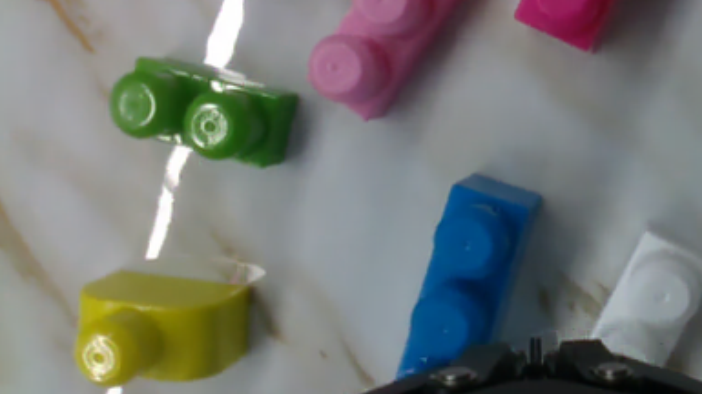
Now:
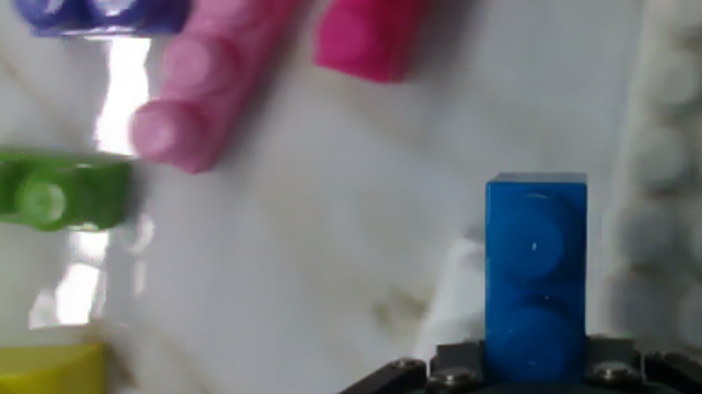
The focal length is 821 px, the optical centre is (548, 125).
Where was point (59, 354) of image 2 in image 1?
[206, 291]
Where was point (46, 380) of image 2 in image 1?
[187, 313]
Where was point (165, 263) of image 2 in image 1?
[318, 209]
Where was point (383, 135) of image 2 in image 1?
[566, 108]
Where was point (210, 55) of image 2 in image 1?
out of view
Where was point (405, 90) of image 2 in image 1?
[598, 61]
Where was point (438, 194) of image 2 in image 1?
[616, 180]
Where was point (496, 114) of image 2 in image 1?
[695, 101]
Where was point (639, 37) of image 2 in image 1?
out of view
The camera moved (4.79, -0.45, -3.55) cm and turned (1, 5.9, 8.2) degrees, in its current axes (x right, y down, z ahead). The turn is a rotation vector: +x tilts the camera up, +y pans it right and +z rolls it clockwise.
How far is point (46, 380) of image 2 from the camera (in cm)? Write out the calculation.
Same point in image 1: (187, 313)
Lens distortion: small
Without the rotation = (187, 313) rotated by (-1, -5.9, -8.2) degrees = (113, 397)
Disparity in x = 113 - 46 = 67 px
Pixels from centre = 113 - 548 = -435 px
Depth = (focal length * move right - pixels from centre * move ahead) / disparity = (821 * 4.79 - (-435) * (-3.55)) / 67 = (3932.59 - 1544.25) / 67 = 2388.34 / 67 = 35.6 cm
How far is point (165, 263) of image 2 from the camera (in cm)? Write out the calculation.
Same point in image 1: (318, 209)
Lens distortion: small
Without the rotation = (318, 209) rotated by (-1, -5.9, -8.2) degrees = (240, 266)
Disparity in x = 240 - 165 = 75 px
Pixels from centre = 240 - 548 = -308 px
Depth = (focal length * move right - pixels from centre * move ahead) / disparity = (821 * 4.79 - (-308) * (-3.55)) / 75 = (3932.59 - 1093.4) / 75 = 2839.19 / 75 = 37.9 cm
